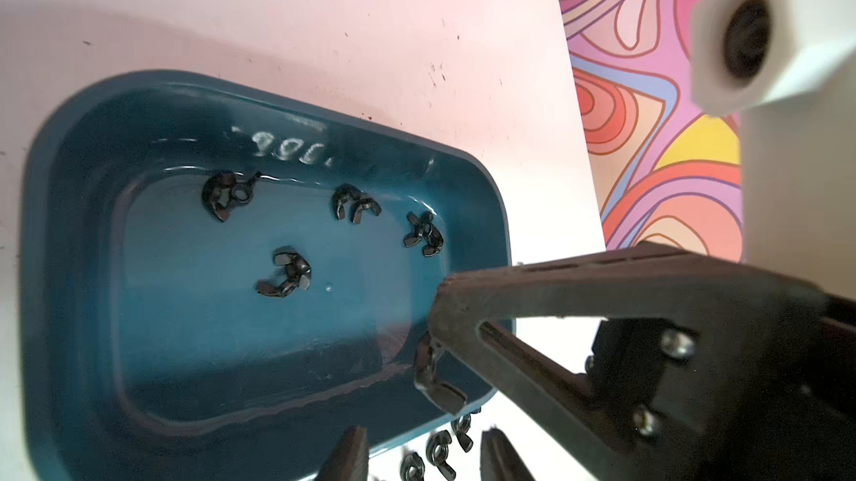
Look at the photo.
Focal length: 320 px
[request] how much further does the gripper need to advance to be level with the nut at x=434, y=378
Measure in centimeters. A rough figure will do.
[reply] 2
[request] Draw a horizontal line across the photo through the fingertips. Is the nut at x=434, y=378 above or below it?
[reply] above
